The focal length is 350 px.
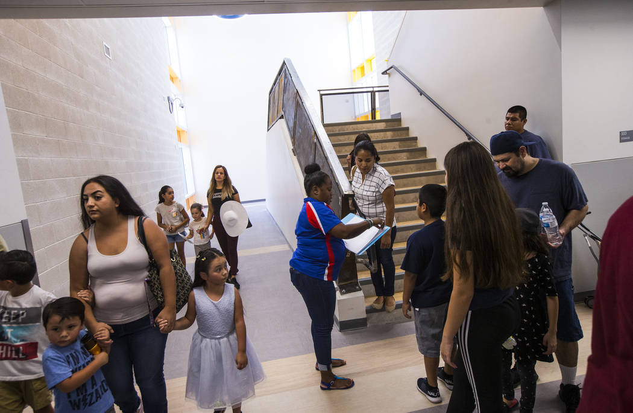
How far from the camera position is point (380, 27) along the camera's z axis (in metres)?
11.5

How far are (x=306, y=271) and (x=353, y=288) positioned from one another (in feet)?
4.08

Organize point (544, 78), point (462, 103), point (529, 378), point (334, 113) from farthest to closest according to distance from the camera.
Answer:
point (334, 113) > point (462, 103) > point (544, 78) > point (529, 378)

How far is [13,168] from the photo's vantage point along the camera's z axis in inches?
107

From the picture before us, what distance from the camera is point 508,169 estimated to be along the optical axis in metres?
2.27

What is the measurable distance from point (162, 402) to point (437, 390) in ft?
5.66

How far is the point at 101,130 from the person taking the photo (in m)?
5.30

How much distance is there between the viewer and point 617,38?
3.28m

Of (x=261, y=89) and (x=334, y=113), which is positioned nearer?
(x=334, y=113)

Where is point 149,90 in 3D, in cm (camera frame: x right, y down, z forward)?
(-423, -294, 891)

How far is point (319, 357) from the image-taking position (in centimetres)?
252

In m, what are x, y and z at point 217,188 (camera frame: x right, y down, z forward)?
(-1.32, -0.25, 4.70)

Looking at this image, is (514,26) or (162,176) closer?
(514,26)

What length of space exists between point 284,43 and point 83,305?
51.4 ft

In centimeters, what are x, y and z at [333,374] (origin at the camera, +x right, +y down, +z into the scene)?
(13, 124, 259)

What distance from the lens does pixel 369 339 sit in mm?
3242

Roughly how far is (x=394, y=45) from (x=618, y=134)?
4852mm

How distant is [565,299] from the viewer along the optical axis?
219 cm

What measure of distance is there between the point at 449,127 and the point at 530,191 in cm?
340

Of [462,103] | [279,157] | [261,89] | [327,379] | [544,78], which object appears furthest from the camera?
[261,89]

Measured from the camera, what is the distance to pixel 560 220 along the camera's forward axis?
2285 mm

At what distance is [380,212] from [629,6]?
9.79 feet

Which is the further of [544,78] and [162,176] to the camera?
[162,176]
